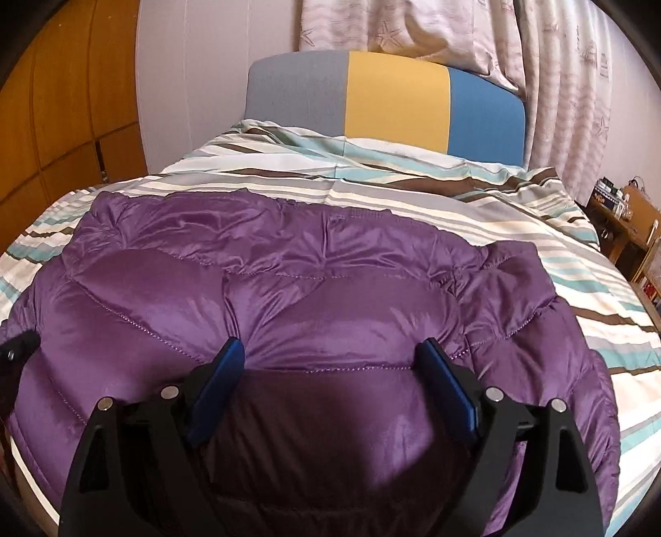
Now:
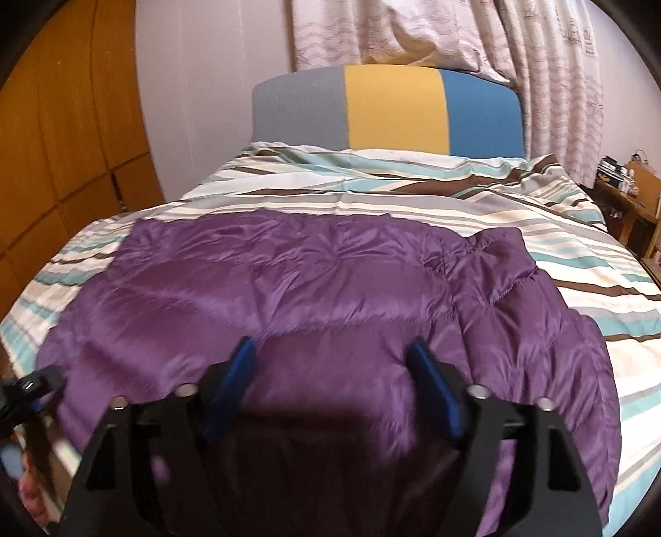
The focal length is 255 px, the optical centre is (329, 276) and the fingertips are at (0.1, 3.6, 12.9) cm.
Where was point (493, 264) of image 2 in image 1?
[513, 287]
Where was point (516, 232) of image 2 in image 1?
[531, 248]
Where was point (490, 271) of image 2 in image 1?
[508, 295]
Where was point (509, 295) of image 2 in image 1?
[529, 327]
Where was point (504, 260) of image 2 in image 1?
[524, 282]
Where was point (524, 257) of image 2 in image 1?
[544, 281]
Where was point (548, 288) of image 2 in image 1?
[569, 320]
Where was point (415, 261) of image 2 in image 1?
[421, 275]
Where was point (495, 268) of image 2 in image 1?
[514, 292]
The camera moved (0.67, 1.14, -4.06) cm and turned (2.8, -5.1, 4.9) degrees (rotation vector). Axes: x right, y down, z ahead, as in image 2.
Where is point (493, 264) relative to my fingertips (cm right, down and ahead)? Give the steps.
In image 1: (513, 287)
Lens distortion: too large to triangulate
Depth by eye ≈ 16.3 cm
Right of the camera ≈ 12.4 cm
Down from the camera ≈ -0.9 cm
From the fingertips = (right, down, depth) − fingertips = (12.4, -0.9, 16.3) − (0.1, 3.6, 12.9) = (12.3, -4.5, 3.4) cm
Would the fingertips close on that exact spot? no
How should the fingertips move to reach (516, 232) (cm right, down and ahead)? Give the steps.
In image 1: (531, 248)
Lens distortion: too large to triangulate
Depth by eye ≈ 19.3 cm
Right of the camera ≈ 17.9 cm
Down from the camera ≈ -4.3 cm
From the fingertips = (right, down, depth) − fingertips = (17.9, -4.3, 19.3) − (0.1, 3.6, 12.9) = (17.8, -7.9, 6.4) cm
Would the fingertips close on that exact spot? no
